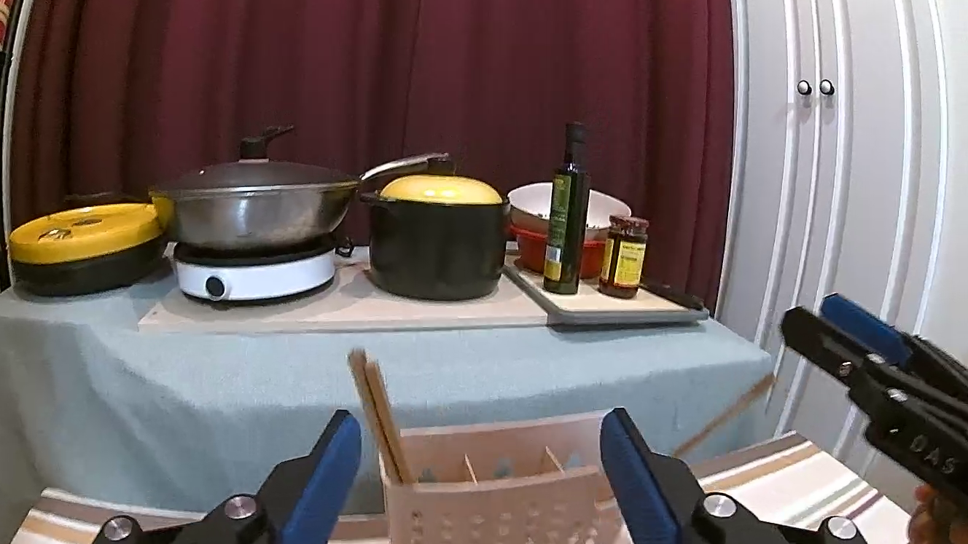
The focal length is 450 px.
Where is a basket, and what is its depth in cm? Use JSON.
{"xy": [511, 516], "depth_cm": 26.6}
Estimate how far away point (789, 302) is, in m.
0.891
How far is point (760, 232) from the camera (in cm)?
97.2
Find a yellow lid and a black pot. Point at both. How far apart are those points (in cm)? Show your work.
Yellow lid: pixel (426, 188), depth ≈ 61.6 cm
Black pot: pixel (430, 250), depth ≈ 62.8 cm
Gap across the image ≈ 8.8 cm
Depth gap = 62.8 - 61.6 = 1.2 cm
Distance = √(gap across the image² + depth gap²) = √(8.8² + 1.2²) = 8.9 cm
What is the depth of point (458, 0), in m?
0.816
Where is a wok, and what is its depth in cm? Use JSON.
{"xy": [252, 204], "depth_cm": 48.3}
